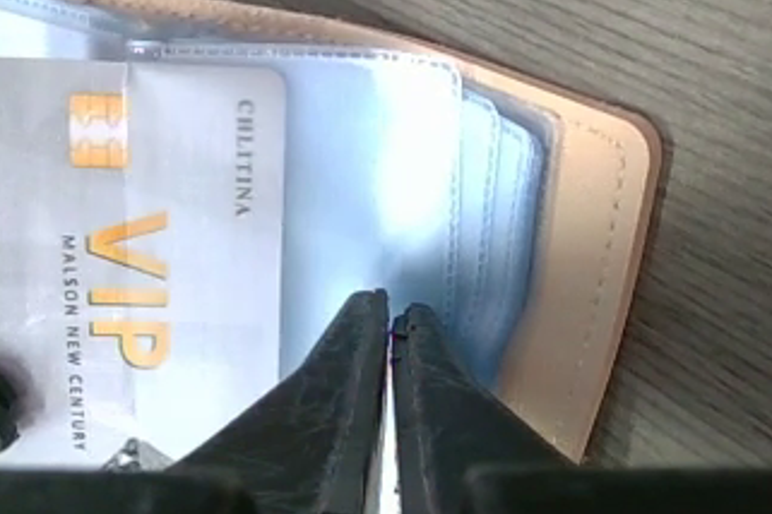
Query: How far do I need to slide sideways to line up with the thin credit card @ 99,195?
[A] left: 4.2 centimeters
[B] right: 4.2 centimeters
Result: [A] left: 4.2 centimeters
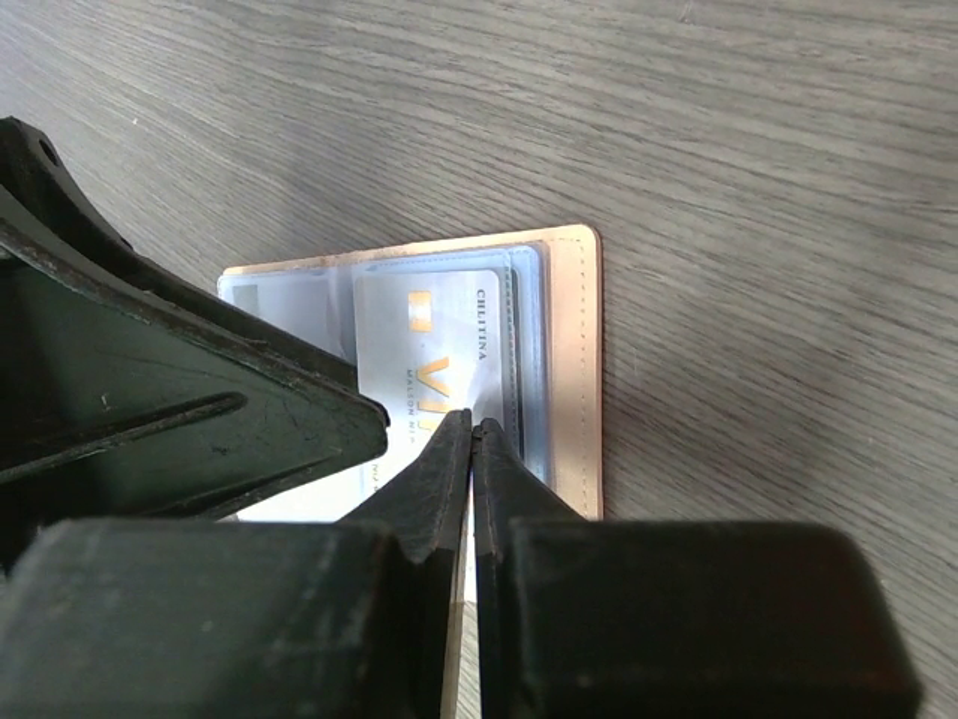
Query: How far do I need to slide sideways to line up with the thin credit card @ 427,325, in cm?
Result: left: 1.2 centimeters
